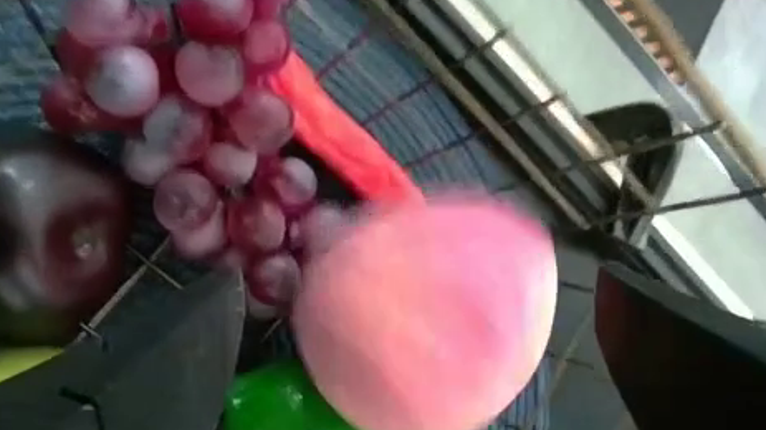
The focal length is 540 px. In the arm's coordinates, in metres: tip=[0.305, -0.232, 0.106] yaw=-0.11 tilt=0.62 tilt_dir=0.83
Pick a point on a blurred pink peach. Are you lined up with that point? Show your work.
Blurred pink peach: pixel (422, 320)
Spot straight below the gripper: (358, 287)
Offset right in the picture ≈ 0.014 m
Offset up in the picture ≈ -0.009 m
Picture right, in the arm's axes = (cos(yaw), sin(yaw)) = (cos(-0.11), sin(-0.11)) = (0.994, -0.110)
Picture up, in the arm's axes = (-sin(yaw), cos(yaw)) = (0.110, 0.994)
Move = offset right · picture right + offset up · picture up = 0.014 · (0.994, -0.110) + (-0.009) · (0.110, 0.994) = (0.013, -0.010) m
New position = tip + move = (0.305, -0.232) + (0.013, -0.010) = (0.318, -0.242) m
Length of the move = √(0.013² + (-0.010)²) = 0.016 m
Lined up (within 0.02 m)? 0.016 < 0.02, so yes
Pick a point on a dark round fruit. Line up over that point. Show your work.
Dark round fruit: pixel (2, 240)
Spot straight below the gripper: (358, 287)
Offset right in the picture ≈ -0.087 m
Offset up in the picture ≈ 0.012 m
Picture right, in the arm's axes = (cos(yaw), sin(yaw)) = (cos(-0.11), sin(-0.11)) = (0.994, -0.110)
Picture up, in the arm's axes = (-sin(yaw), cos(yaw)) = (0.110, 0.994)
Move = offset right · picture right + offset up · picture up = -0.087 · (0.994, -0.110) + 0.012 · (0.110, 0.994) = (-0.085, 0.021) m
New position = tip + move = (0.305, -0.232) + (-0.085, 0.021) = (0.220, -0.211) m
Length of the move = √((-0.085)² + 0.021²) = 0.088 m
Lined up already (within 0.02 m)? 0.088 ≥ 0.02, so no
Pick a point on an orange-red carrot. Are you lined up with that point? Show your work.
Orange-red carrot: pixel (341, 141)
Spot straight below the gripper: (358, 287)
Offset right in the picture ≈ 0.009 m (measured in the arm's xy plane; from this camera angle, the point appears left of the landing spot)
Offset up in the picture ≈ 0.052 m
Picture right, in the arm's axes = (cos(yaw), sin(yaw)) = (cos(-0.11), sin(-0.11)) = (0.994, -0.110)
Picture up, in the arm's axes = (-sin(yaw), cos(yaw)) = (0.110, 0.994)
Move = offset right · picture right + offset up · picture up = 0.009 · (0.994, -0.110) + 0.052 · (0.110, 0.994) = (0.015, 0.051) m
New position = tip + move = (0.305, -0.232) + (0.015, 0.051) = (0.320, -0.181) m
Length of the move = √(0.015² + 0.051²) = 0.053 m
Lined up (within 0.02 m)? 0.053 ≥ 0.02, so no
